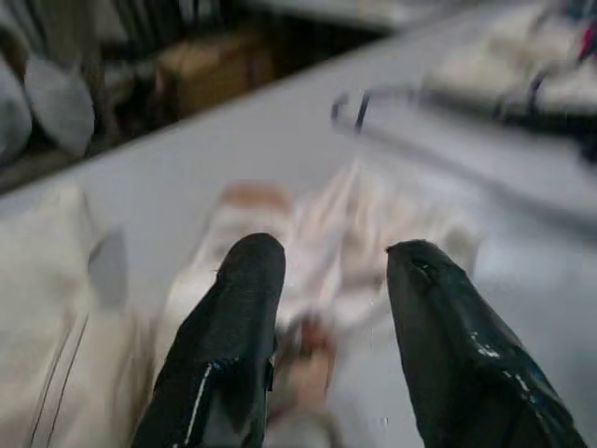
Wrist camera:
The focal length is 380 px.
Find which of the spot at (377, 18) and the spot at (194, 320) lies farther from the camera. Probably the spot at (377, 18).
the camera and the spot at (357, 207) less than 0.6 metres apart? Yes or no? yes
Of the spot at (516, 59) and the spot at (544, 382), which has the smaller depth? The spot at (544, 382) is nearer the lens.
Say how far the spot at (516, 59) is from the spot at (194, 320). It comes to 0.671 metres.
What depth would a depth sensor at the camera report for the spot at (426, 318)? Around 0.074 metres.
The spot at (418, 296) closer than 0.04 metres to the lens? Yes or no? no
